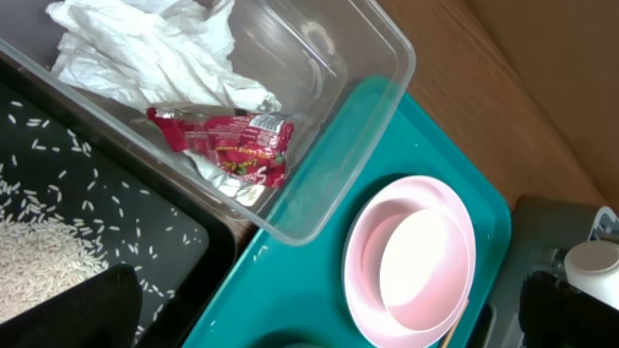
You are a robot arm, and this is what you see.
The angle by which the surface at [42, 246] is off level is 1 degree.
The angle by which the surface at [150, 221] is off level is 0 degrees.
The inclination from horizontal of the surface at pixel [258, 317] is 1 degree.
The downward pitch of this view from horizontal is 62 degrees.
